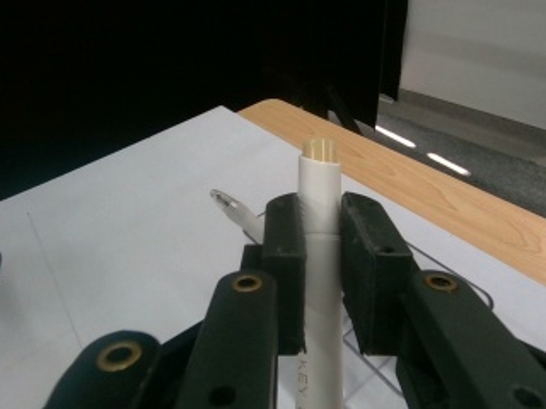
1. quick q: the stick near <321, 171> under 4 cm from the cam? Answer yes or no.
No
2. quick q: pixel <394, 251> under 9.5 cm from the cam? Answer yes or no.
Yes
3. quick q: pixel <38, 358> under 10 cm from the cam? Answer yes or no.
No
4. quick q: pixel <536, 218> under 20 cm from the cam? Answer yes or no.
No
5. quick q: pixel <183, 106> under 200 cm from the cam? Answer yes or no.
Yes
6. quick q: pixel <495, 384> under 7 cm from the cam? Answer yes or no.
Yes
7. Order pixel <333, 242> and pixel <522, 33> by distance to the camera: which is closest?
pixel <333, 242>
